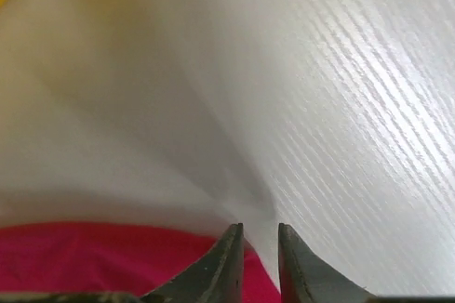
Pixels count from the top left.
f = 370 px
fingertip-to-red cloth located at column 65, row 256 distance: 96 mm
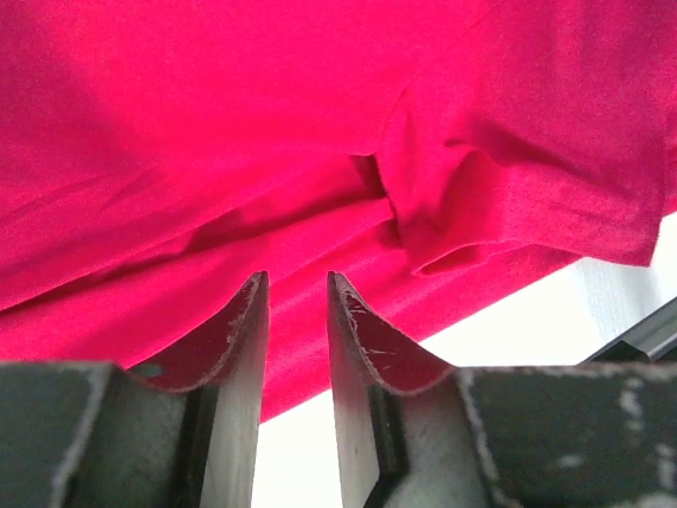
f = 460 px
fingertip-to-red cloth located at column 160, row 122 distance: 70 mm
